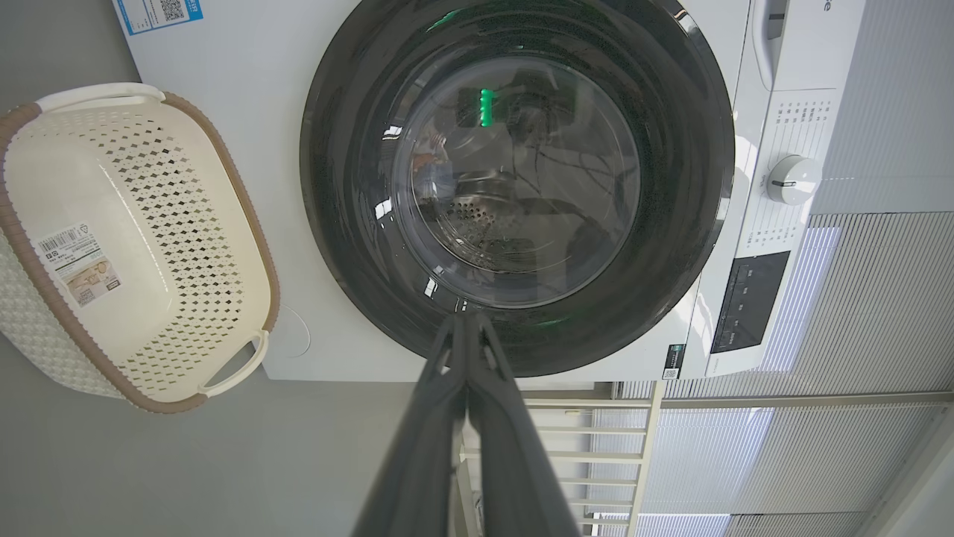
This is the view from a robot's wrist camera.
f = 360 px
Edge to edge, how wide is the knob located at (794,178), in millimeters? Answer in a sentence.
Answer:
To grasp the knob located at (794,178), the gripper must open about 49 millimeters.
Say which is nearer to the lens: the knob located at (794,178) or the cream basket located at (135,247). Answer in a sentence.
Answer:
Weighing the knob located at (794,178) against the cream basket located at (135,247) for camera distance, the nearer is the knob.
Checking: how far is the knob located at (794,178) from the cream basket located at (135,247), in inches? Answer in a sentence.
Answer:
The straight-line distance between the knob located at (794,178) and the cream basket located at (135,247) is 29.7 inches.
